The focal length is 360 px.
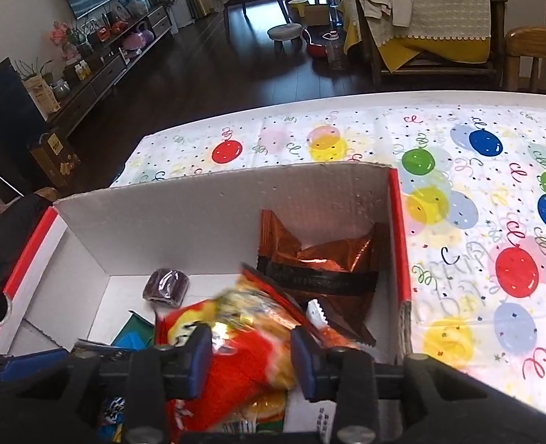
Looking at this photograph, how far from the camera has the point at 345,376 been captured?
7.9cm

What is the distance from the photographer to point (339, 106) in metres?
0.465

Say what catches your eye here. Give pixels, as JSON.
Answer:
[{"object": "blurred red bag", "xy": [240, 355]}]

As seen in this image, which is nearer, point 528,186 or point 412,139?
point 528,186

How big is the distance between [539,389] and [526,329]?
0.161 feet

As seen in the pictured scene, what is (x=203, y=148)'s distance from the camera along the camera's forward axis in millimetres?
464

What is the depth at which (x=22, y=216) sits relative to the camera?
46.1cm

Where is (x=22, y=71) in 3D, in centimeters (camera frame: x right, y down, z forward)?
(-180.2, -116.0, 199.6)

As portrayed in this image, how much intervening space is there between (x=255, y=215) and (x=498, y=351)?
0.677 feet

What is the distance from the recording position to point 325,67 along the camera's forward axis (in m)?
2.244

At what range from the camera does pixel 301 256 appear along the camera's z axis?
0.237 m

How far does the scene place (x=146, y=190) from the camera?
255 mm

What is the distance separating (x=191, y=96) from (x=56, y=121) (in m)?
0.950

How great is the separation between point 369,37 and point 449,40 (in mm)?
430

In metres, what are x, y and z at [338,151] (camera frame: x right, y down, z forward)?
(0.074, -0.080, 0.398)

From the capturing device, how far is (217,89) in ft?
7.696

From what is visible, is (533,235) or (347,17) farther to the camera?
(347,17)
